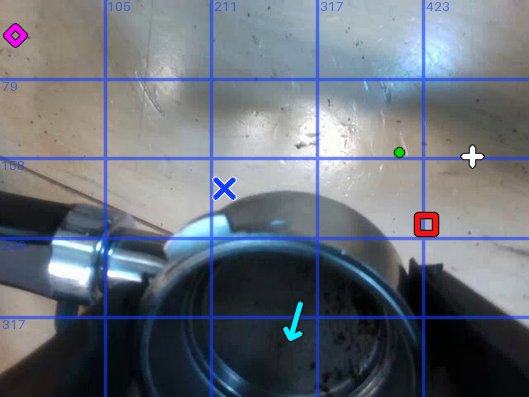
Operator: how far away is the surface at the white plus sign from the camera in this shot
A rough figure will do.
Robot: 230 mm.
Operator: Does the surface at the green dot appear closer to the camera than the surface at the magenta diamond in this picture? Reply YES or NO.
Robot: YES.
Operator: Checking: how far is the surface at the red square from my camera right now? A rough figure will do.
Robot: 247 mm.
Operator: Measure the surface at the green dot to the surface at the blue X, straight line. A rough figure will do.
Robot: 99 mm.
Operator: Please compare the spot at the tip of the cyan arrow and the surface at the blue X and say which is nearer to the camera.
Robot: The spot at the tip of the cyan arrow.
